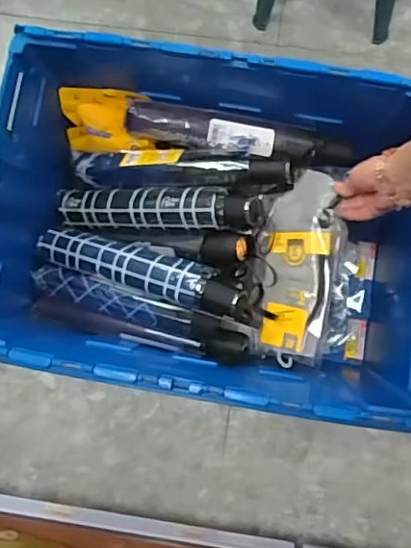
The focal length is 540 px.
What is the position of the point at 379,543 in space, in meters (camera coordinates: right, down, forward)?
(0.411, 0.628, 1.321)

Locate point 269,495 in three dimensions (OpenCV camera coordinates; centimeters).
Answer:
(15.2, 51.4, 132.6)

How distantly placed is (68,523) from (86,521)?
0.034 meters

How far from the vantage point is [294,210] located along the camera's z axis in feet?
2.359

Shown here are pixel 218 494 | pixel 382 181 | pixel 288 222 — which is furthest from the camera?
pixel 218 494

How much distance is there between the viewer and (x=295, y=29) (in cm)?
141.9

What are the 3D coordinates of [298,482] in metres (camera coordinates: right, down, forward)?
(0.224, 0.491, 1.334)

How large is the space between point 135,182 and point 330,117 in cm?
29.7

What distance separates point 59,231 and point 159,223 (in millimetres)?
163

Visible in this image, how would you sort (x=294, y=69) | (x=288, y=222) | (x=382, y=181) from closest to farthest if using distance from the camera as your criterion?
(x=382, y=181) < (x=294, y=69) < (x=288, y=222)

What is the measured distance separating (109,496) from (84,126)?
0.908 m

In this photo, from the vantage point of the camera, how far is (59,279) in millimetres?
793

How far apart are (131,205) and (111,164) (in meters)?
0.075

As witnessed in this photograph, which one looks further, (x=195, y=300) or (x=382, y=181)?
(x=195, y=300)

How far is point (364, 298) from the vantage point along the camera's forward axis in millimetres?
896

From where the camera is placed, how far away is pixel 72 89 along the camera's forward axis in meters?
0.778

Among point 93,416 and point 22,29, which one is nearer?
point 22,29

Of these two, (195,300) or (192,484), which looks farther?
(192,484)

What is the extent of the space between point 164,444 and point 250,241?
794 mm

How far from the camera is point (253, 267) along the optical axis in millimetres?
741

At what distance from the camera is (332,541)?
133.4 cm

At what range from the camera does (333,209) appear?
26.46 inches

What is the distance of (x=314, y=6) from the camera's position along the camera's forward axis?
1.411m
